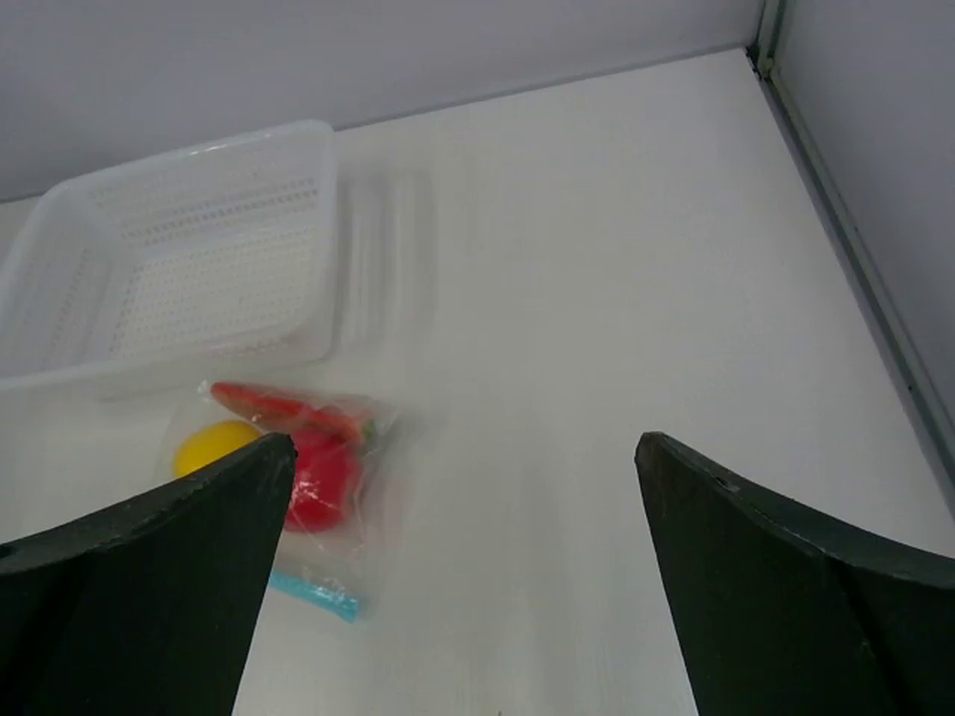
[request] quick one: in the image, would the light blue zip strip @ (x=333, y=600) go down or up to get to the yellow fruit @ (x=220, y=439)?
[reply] up
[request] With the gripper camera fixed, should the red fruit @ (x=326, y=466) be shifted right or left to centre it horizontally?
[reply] right
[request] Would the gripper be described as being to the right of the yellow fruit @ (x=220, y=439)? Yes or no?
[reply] yes
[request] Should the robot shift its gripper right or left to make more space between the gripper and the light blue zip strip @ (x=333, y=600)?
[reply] right
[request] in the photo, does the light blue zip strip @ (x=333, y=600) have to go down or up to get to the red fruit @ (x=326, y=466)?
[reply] up
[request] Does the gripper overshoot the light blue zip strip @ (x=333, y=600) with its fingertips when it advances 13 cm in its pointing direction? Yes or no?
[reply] yes
